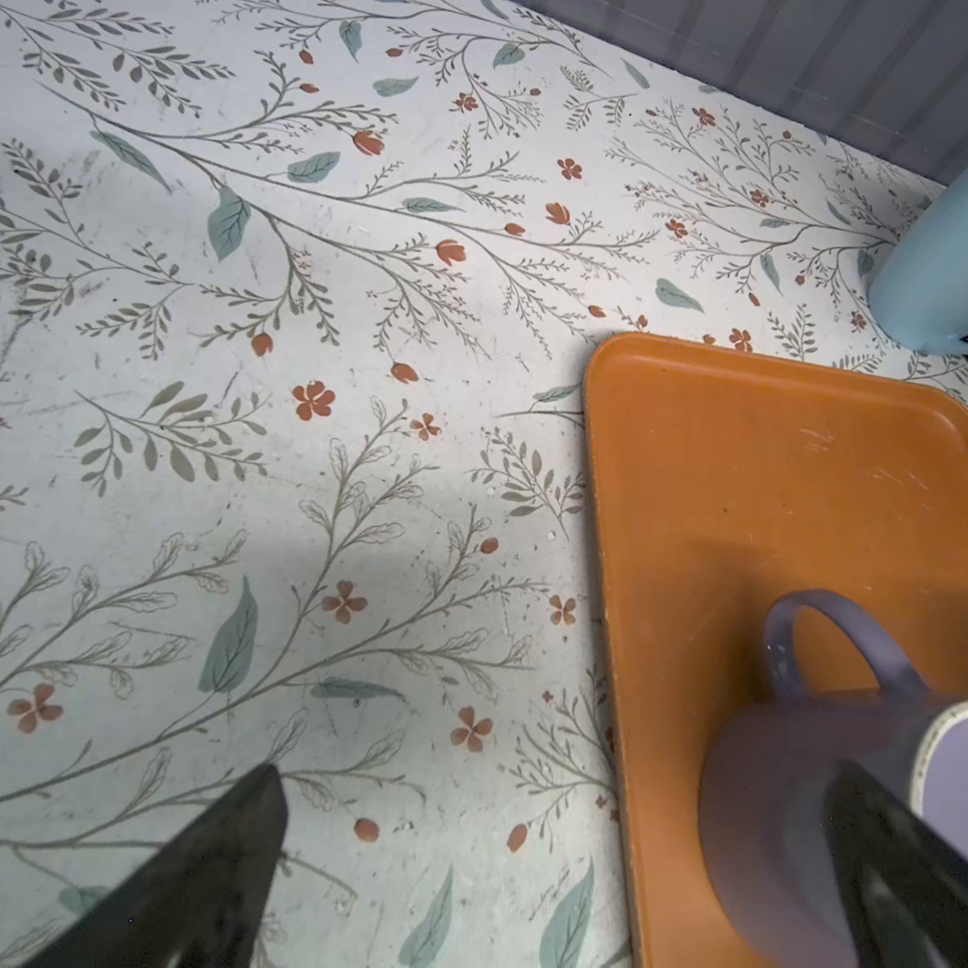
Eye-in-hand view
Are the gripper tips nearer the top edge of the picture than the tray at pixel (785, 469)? No.
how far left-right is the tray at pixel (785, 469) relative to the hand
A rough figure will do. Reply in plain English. The TCP must translate sideways to align with the tray at pixel (785, 469), by 5 inches to the right.
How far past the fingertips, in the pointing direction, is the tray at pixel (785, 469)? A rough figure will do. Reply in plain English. Along where the gripper points, the separation between its tips and the tray at pixel (785, 469) is 8 inches.
